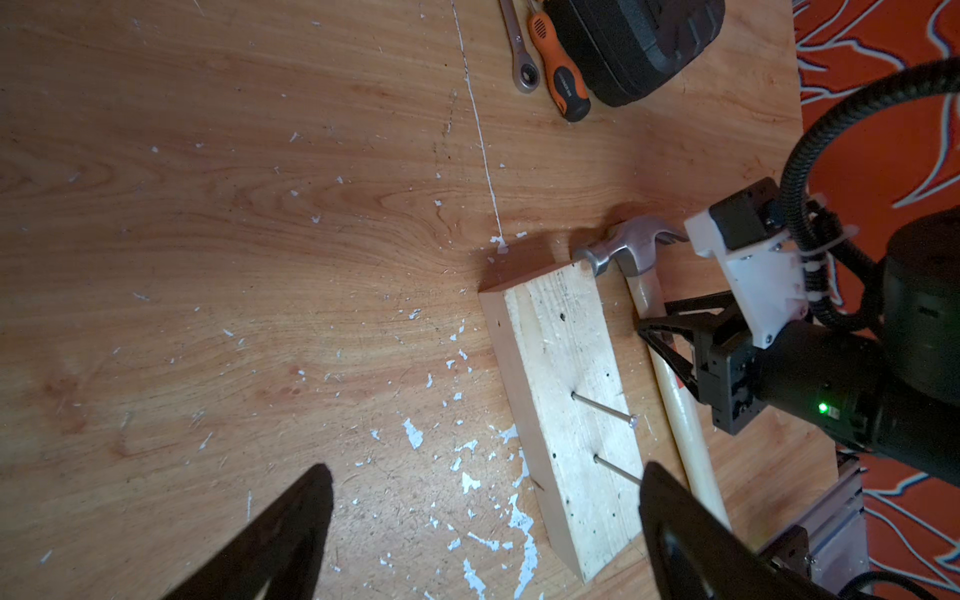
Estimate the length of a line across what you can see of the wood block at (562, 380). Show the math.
Actual size ≈ 20.2 cm
Edge pixels: (532, 273), (613, 556)
Apparent size = √((613 - 532)² + (556 - 273)²) = 294 px
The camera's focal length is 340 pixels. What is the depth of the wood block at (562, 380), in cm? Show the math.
Distance from the camera = focal length × actual size / apparent size = 340 × 20.2 / 294 = 23.4 cm
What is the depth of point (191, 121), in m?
0.18
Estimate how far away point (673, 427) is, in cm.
32.5
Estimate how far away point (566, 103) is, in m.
0.28
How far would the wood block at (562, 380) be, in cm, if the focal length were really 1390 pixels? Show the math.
Distance from the camera = focal length × actual size / apparent size = 1390 × 20.2 / 294 = 95.5 cm
